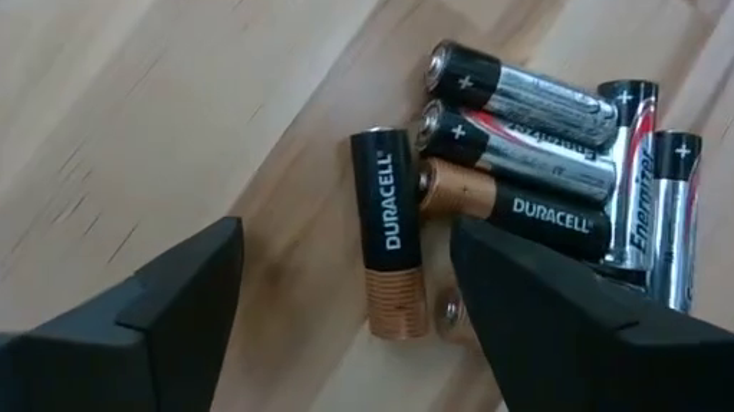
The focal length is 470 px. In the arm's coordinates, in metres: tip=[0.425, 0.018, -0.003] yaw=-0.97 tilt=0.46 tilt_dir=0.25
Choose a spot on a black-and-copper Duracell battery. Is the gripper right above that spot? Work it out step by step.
Black-and-copper Duracell battery: at (381, 147)
Spot straight below the gripper: (354, 238)
Offset right in the picture ~ 0.005 m
Offset up in the picture ~ 0.021 m
Picture right, in the arm's axes = (cos(yaw), sin(yaw)) = (cos(-0.97), sin(-0.97)) = (0.565, -0.825)
Picture up, in the arm's axes = (-sin(yaw), cos(yaw)) = (0.825, 0.565)
Move = offset right * picture right + offset up * picture up = 0.005 * (0.565, -0.825) + 0.021 * (0.825, 0.565) = (0.020, 0.008) m
Goal = tip + move = (0.425, 0.018) + (0.020, 0.008) = (0.445, 0.026) m
Distance to move = sqrt(0.020**2 + 0.008**2) = 0.022 m
Lined up (within 0.02 m)? 0.022 >= 0.02, so no
